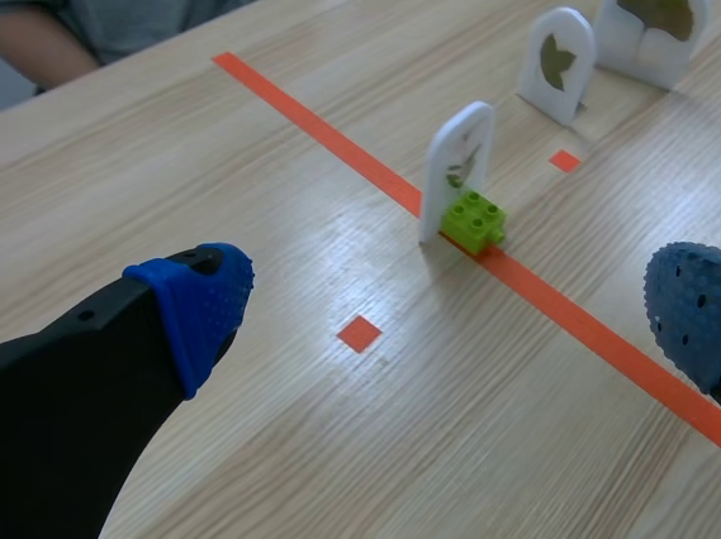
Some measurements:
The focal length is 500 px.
Measured across, the lime-green brick at pixel x=474, y=219 comes to 4 centimetres.
The depth of the lime-green brick at pixel x=474, y=219 is 33 centimetres.
